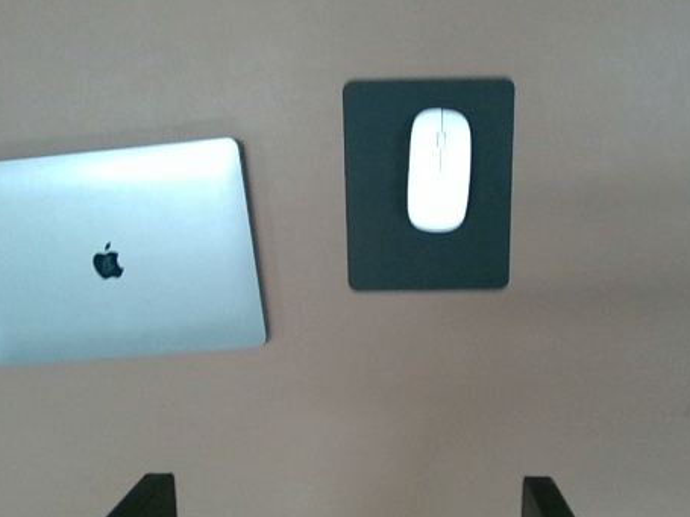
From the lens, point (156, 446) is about 664 mm away.
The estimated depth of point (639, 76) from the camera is 547 mm.
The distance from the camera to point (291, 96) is 578 mm.
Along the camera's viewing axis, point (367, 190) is 590 mm out.
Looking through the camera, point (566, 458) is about 629 mm away.
